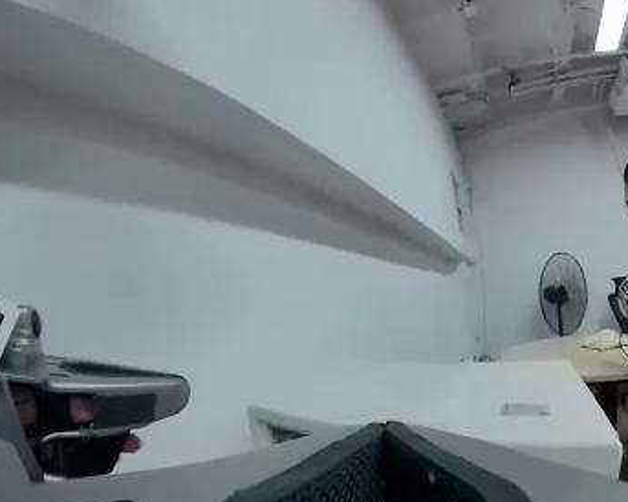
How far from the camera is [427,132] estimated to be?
168.8 cm

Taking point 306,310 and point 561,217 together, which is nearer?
point 306,310

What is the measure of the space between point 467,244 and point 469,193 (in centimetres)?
90.3

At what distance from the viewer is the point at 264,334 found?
622 millimetres

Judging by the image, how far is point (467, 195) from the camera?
2808 mm

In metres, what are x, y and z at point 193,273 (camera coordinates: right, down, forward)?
(-0.229, 0.039, 0.522)

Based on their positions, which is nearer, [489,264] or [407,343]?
[407,343]

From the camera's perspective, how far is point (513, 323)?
2.301 m

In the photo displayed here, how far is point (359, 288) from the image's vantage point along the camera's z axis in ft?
3.246

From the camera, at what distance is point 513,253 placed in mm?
2430

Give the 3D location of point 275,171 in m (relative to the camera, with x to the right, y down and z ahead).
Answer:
(-0.100, -0.201, 0.712)

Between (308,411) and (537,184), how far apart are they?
10.675ft

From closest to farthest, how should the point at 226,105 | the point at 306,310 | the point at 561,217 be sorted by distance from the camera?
the point at 226,105 < the point at 306,310 < the point at 561,217

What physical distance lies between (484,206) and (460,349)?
5.539ft

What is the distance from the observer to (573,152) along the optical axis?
2079 mm

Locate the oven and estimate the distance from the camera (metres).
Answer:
(464, 405), 0.241 metres

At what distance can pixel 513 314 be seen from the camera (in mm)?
2318

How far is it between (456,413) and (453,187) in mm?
2331
